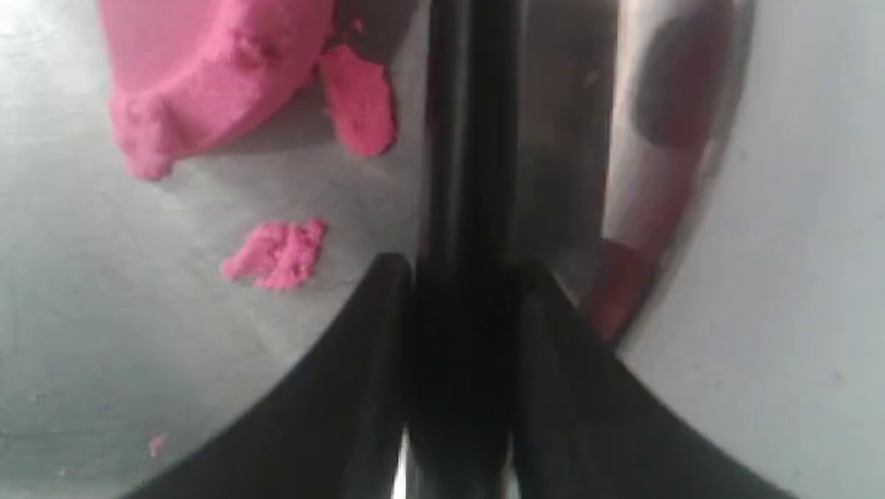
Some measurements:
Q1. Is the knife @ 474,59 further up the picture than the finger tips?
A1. Yes

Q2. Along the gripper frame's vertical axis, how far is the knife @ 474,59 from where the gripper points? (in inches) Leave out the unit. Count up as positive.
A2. 1.9

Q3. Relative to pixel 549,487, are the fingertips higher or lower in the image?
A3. Higher

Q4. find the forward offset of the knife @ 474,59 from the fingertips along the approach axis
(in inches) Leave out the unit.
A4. 0.2

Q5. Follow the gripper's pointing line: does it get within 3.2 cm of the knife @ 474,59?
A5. No

